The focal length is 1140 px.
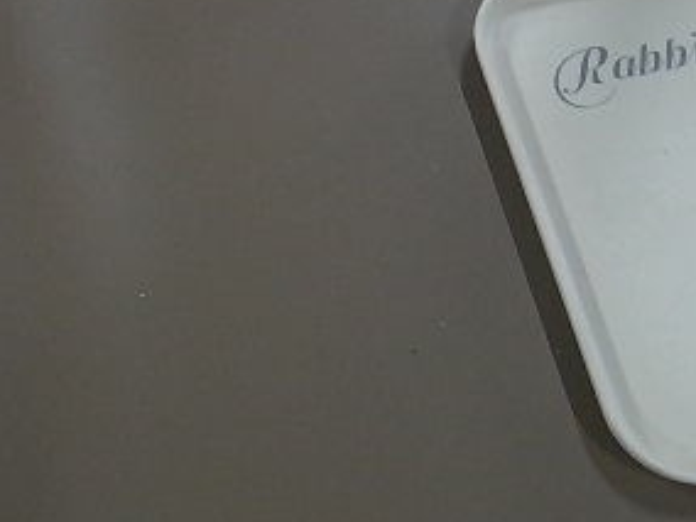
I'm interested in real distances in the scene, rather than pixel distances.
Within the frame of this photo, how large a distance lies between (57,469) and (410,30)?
222 mm

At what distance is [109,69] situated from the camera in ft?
1.506

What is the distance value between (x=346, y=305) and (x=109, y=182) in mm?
103

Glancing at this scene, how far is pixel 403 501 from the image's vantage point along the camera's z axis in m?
0.386

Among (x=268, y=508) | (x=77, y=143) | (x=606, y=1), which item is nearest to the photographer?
(x=268, y=508)

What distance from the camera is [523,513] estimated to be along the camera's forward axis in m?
0.384

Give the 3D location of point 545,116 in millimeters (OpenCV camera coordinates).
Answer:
(78, -57, 450)

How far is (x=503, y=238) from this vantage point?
1.406 feet

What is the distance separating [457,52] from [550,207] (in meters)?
0.080

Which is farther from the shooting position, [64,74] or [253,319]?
[64,74]

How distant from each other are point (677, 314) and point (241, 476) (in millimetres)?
168

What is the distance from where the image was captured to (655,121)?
45.0cm

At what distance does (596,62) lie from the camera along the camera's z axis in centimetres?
46.1

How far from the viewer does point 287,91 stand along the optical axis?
455mm

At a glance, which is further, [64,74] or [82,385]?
[64,74]

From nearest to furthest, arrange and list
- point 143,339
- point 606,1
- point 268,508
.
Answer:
1. point 268,508
2. point 143,339
3. point 606,1

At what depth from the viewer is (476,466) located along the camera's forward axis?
39.1 centimetres

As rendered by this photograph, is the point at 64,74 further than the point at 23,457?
Yes

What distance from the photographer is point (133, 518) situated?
382mm

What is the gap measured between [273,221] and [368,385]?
0.074m

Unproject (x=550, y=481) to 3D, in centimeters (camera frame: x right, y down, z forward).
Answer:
(6.9, 7.6, 38.9)

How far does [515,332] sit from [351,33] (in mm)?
145

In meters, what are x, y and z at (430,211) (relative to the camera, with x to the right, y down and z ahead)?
(0.031, -0.019, 0.433)
